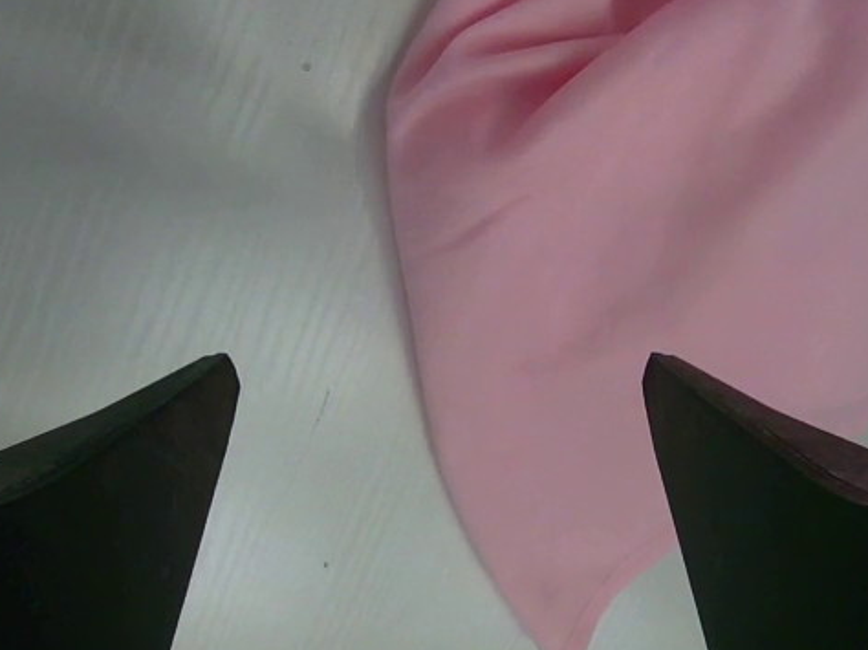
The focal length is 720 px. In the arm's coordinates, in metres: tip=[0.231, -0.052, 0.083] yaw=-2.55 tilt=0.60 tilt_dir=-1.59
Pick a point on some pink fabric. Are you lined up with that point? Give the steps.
Pink fabric: pixel (707, 110)
Where the gripper would land if it went straight down: (345, 244)
Gap right in the picture ≈ 0.108 m
Gap up in the picture ≈ 0.037 m
Picture right, in the arm's axes = (cos(yaw), sin(yaw)) = (cos(-2.55), sin(-2.55)) = (-0.830, -0.558)
Picture up, in the arm's axes = (-sin(yaw), cos(yaw)) = (0.558, -0.830)
Move = gap right × picture right + gap up × picture up = 0.108 × (-0.830, -0.558) + 0.037 × (0.558, -0.830) = (-0.069, -0.091) m
Goal = tip + move = (0.231, -0.052) + (-0.069, -0.091) = (0.162, -0.143) m
Distance to move = √((-0.069)² + (-0.091)²) = 0.114 m
Lined up (within 0.02 m)? 0.114 ≥ 0.02, so no
